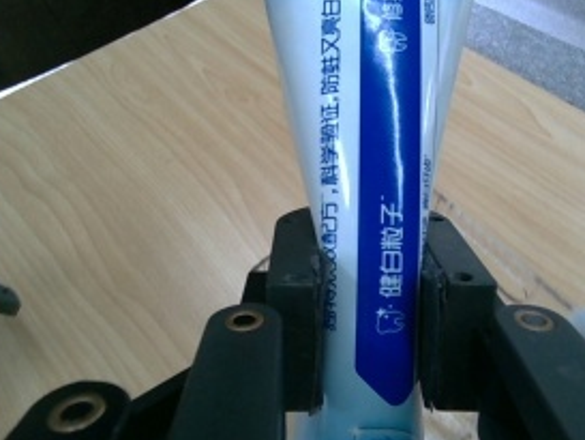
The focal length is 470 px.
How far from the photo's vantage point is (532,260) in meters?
0.311

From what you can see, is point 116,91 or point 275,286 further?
point 116,91

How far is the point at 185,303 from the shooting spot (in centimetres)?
31.4

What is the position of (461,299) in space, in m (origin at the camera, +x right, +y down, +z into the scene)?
(0.027, 0.013, 0.074)

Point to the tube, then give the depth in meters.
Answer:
(380, 123), 0.081 meters

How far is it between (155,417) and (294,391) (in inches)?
0.97

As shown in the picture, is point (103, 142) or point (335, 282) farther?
point (103, 142)

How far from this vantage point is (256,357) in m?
0.063

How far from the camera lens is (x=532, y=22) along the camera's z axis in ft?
4.692

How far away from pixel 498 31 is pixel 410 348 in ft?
5.258

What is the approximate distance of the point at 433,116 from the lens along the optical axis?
8.2cm

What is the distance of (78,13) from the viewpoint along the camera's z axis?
1189 mm

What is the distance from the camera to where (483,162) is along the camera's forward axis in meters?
0.363

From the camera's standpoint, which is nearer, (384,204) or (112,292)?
(384,204)

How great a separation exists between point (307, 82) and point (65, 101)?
42.1 cm

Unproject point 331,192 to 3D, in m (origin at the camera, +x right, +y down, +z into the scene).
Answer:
(0.007, -0.005, 0.084)

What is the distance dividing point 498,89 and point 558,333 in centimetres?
39.7

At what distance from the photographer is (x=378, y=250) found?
8.3cm
